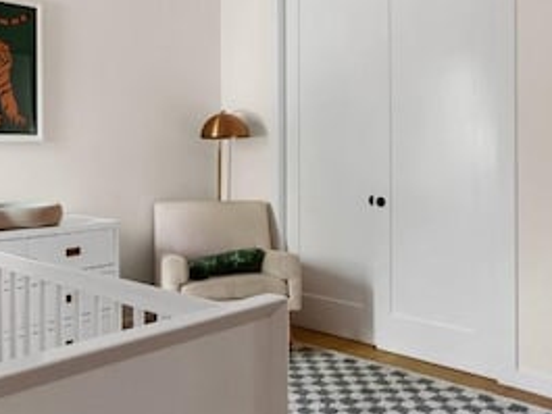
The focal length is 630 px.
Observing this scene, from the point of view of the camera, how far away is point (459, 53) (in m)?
3.26

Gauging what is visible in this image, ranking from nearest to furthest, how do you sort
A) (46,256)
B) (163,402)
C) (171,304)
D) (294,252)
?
(163,402), (171,304), (46,256), (294,252)

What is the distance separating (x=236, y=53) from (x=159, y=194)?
1117mm

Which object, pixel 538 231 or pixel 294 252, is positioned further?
pixel 294 252

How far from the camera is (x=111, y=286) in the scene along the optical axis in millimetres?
1591

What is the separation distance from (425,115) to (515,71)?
516 mm

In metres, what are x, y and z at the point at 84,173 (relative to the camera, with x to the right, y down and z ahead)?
(-1.12, -0.20, 3.54)

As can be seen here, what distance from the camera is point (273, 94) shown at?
4032 millimetres

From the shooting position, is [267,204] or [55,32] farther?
[267,204]

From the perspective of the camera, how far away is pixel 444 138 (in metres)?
3.35

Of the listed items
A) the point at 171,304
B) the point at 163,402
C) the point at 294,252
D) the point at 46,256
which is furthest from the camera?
the point at 294,252

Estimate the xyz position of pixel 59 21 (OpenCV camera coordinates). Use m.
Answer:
(-1.22, -1.04, 3.33)

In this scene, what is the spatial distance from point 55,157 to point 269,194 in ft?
4.64

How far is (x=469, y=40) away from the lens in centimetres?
321

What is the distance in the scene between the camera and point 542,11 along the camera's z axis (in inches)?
115

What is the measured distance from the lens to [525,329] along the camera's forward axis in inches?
124

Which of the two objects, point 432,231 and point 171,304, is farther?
point 432,231

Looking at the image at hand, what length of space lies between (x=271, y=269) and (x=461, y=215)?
3.53 feet

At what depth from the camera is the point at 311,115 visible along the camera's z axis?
12.9 feet

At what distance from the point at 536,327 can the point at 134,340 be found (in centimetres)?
253

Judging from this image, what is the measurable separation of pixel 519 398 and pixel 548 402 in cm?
12

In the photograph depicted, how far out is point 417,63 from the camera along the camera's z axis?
3.40 m

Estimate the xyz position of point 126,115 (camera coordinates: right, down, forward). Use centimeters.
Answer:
(-93, -57, 374)
